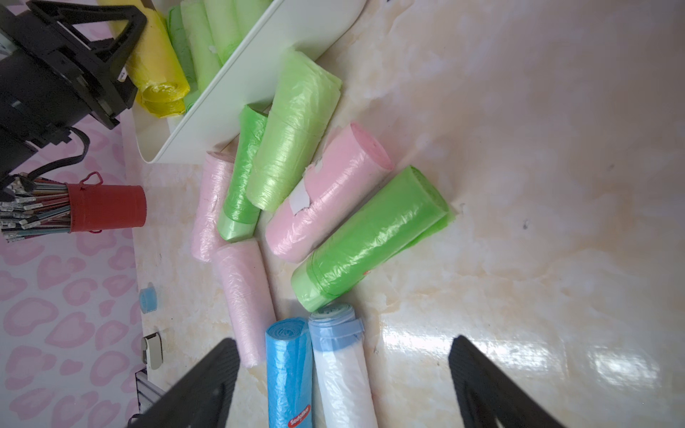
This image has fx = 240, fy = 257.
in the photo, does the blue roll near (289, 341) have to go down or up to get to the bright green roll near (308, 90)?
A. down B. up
B

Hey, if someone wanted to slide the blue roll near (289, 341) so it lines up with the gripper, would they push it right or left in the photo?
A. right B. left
A

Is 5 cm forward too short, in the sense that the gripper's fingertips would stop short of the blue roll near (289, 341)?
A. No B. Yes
B

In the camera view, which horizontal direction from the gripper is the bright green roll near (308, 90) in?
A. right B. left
B

